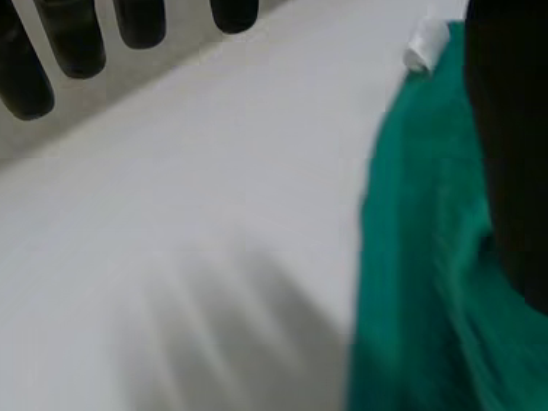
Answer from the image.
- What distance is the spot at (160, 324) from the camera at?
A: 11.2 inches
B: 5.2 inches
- A
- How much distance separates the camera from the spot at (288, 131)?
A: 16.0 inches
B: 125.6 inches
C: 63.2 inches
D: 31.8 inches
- A
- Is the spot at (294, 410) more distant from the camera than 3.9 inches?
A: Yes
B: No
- A
